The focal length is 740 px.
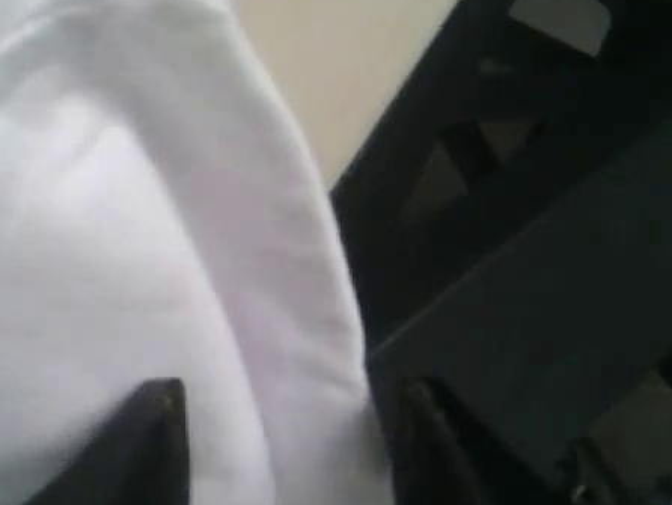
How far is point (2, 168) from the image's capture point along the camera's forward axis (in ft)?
0.332

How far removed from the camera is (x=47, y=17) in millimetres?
97

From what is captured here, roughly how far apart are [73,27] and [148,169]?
2.4 cm

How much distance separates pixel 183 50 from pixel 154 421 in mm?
53

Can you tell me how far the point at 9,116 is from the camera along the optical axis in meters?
0.100

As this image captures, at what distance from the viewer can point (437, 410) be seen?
0.103 m

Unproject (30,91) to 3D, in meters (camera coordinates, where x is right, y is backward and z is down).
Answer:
(-0.042, -0.101, -0.022)

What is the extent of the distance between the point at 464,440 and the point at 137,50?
0.070 m

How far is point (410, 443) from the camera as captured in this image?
108 millimetres

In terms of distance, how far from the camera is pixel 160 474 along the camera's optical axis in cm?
9.6

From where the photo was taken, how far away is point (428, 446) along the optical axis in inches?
3.89

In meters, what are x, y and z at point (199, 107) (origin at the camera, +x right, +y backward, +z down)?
(-0.021, -0.112, -0.022)

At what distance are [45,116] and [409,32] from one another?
0.065m

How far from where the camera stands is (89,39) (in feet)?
0.335

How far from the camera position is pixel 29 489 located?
0.389 feet

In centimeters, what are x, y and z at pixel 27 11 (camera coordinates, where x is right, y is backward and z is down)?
(-4.1, -9.6, -3.2)
